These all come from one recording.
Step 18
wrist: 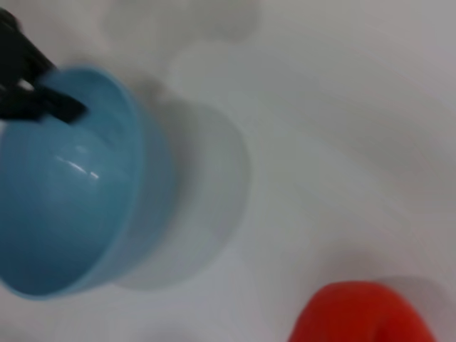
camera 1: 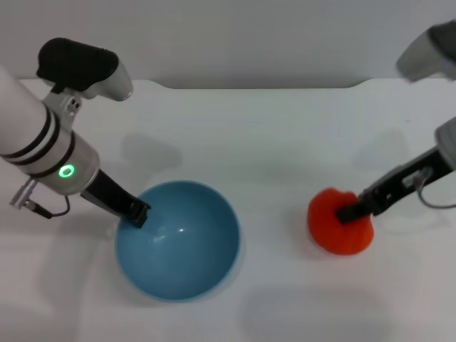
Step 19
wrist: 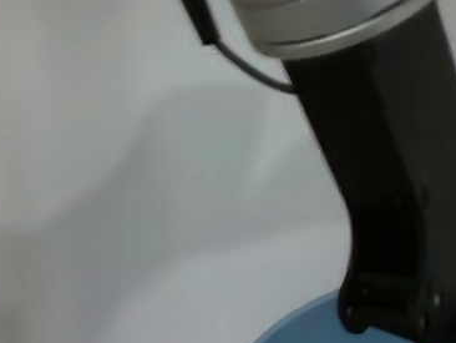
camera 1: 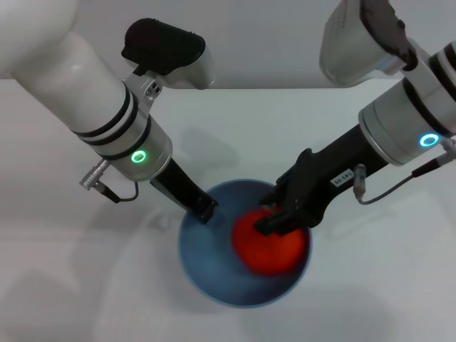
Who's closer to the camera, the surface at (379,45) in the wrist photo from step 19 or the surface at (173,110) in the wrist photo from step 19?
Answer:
The surface at (379,45) in the wrist photo from step 19.
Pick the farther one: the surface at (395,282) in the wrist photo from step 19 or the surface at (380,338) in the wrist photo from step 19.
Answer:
The surface at (380,338) in the wrist photo from step 19.
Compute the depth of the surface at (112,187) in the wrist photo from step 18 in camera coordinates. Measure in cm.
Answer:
About 32.5 centimetres.
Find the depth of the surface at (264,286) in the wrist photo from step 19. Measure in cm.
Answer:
About 37.7 centimetres.
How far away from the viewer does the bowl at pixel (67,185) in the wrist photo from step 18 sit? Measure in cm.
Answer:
About 32.4 centimetres.
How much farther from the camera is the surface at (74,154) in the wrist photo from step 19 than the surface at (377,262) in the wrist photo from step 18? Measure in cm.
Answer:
21.4 centimetres.
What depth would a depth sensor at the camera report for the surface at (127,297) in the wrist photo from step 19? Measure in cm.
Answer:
About 39.8 centimetres.
